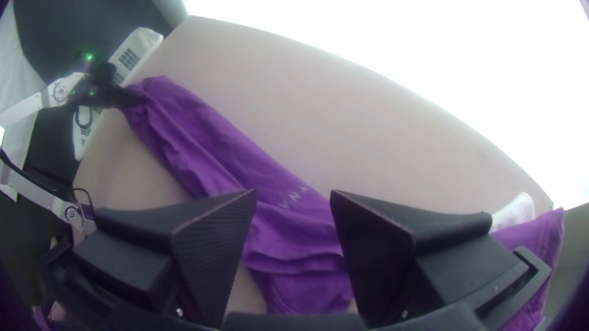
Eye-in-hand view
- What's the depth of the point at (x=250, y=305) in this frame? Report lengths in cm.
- about 24.4 cm
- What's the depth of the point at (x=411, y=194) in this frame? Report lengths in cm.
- about 27.2 cm
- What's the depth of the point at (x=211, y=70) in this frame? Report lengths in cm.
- about 43.6 cm
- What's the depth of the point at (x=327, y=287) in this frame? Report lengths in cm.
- about 23.4 cm
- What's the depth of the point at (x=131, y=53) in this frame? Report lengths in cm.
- about 73.0 cm
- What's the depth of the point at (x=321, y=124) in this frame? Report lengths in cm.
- about 34.0 cm
